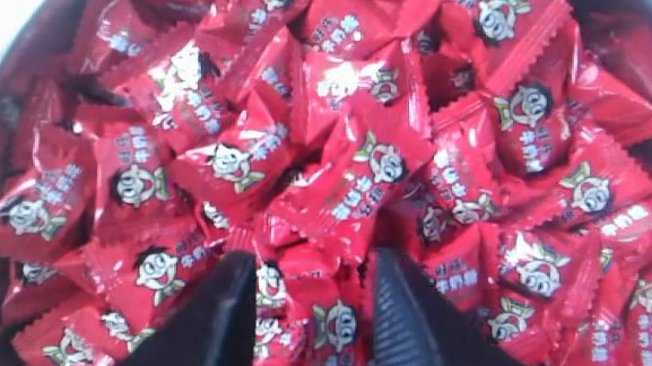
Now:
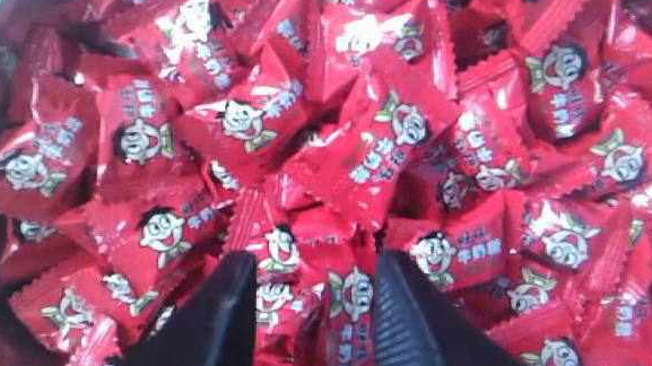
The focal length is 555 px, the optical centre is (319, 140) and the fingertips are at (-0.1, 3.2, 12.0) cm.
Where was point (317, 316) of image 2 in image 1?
[303, 348]
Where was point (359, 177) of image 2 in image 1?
[341, 214]
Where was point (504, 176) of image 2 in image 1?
[478, 210]
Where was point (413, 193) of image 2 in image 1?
[394, 228]
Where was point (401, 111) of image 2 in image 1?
[378, 151]
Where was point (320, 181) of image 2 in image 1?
[304, 218]
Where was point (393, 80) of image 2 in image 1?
[371, 122]
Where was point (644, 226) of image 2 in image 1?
[614, 254]
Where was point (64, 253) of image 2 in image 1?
[65, 294]
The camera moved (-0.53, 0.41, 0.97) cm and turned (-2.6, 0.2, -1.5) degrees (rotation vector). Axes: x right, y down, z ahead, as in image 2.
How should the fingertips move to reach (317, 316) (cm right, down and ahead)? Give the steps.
Same point in image 1: (303, 348)
Lens distortion: small
Without the rotation = (303, 348) rotated by (2.6, -0.2, 1.5) degrees = (296, 319)
Disparity in x = 296 - 317 = -21 px
Pixels from centre = 296 - 319 = -23 px
Depth = (focal length × move right - pixels from centre × move ahead) / disparity = (555 × (-0.53) - (-23) × 0.97) / (-21) = (-294.15 - (-22.31)) / (-21) = -271.84 / (-21) = 12.9 cm
Right of the camera = (x - centre x) × depth / focal length = (317 - 319) × 12.9 / 555 = 0.0 cm
Down from the camera = (y - centre y) × depth / focal length = (316 - 140) × 12.9 / 555 = 4.1 cm
Offset = (right, down, depth) - fingertips = (0.0, 4.1, 12.9) - (-0.1, 3.2, 12.0) = (0.1, 0.9, 0.9) cm
Between the fingers? maybe
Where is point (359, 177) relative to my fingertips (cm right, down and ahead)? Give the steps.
Same point in image 1: (341, 214)
Lens distortion: small
Without the rotation = (341, 214) rotated by (2.6, -0.2, 1.5) degrees = (337, 189)
Disparity in x = 337 - 359 = -22 px
Pixels from centre = 337 - 319 = 18 px
Depth = (focal length × move right - pixels from centre × move ahead) / disparity = (555 × (-0.53) - 18 × 0.97) / (-22) = (-294.15 - 17.46) / (-22) = -311.61 / (-22) = 14.2 cm
Right of the camera = (x - centre x) × depth / focal length = (359 - 319) × 14.2 / 555 = 1.0 cm
Down from the camera = (y - centre y) × depth / focal length = (177 - 140) × 14.2 / 555 = 0.9 cm
Offset = (right, down, depth) - fingertips = (1.0, 0.9, 14.2) - (-0.1, 3.2, 12.0) = (1.1, -2.3, 2.2) cm
Between the fingers? no
